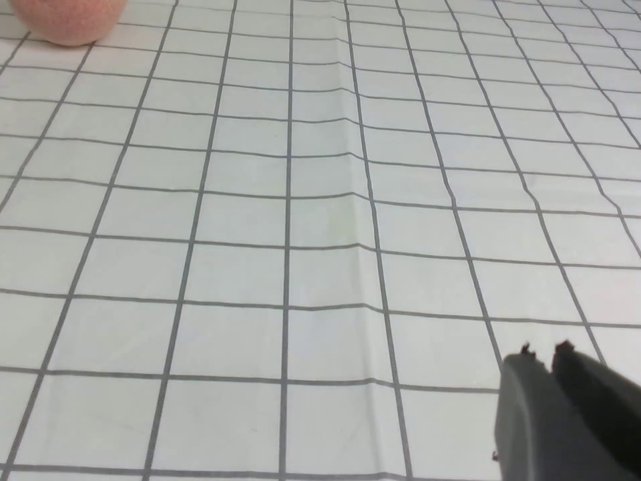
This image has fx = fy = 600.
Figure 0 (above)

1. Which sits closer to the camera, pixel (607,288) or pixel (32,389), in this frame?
pixel (32,389)
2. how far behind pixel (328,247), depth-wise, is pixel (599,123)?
approximately 114 millimetres
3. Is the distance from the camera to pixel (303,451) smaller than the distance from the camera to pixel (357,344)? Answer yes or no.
yes
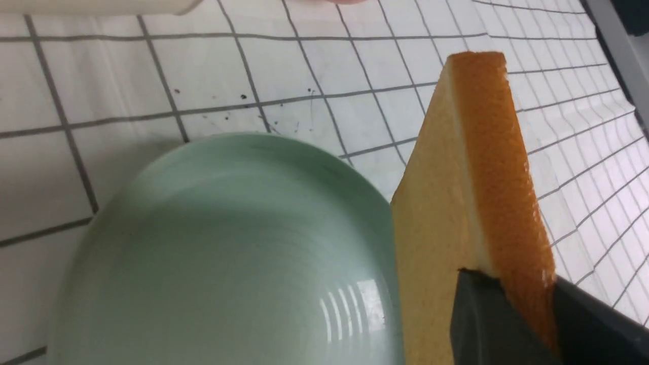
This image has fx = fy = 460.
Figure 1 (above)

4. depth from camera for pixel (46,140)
approximately 178 millimetres
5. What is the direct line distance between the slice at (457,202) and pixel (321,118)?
approximately 168 millimetres
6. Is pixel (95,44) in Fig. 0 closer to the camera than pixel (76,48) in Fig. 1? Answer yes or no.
no
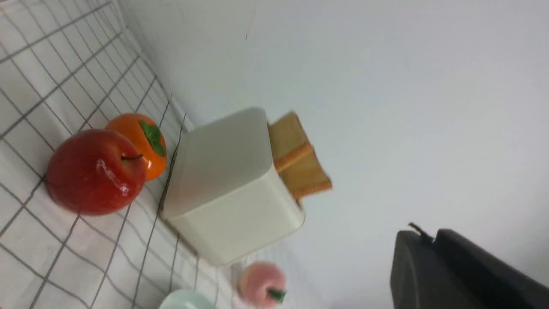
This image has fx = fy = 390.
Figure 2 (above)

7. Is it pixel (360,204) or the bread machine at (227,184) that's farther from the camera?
pixel (360,204)
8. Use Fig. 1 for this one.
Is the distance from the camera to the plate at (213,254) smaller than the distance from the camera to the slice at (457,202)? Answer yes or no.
no
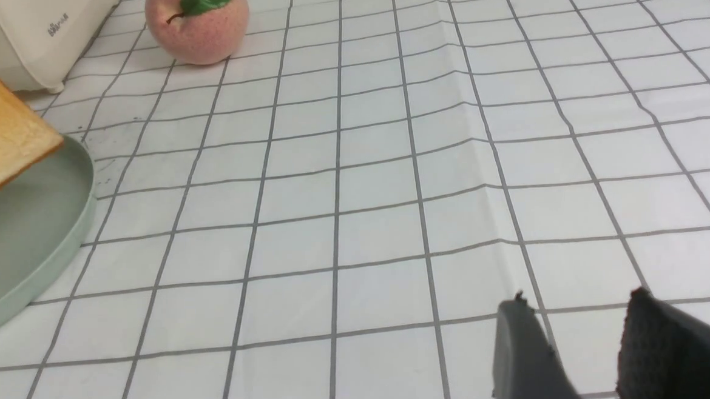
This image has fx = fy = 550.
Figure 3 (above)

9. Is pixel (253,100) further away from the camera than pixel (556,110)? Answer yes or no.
yes
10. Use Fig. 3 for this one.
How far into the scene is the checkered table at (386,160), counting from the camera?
approximately 329 millimetres
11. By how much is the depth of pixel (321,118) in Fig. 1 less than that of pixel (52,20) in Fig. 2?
197 millimetres
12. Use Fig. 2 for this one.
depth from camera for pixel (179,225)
approximately 484 millimetres
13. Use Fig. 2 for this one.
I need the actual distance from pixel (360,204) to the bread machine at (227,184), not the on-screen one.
approximately 550 millimetres
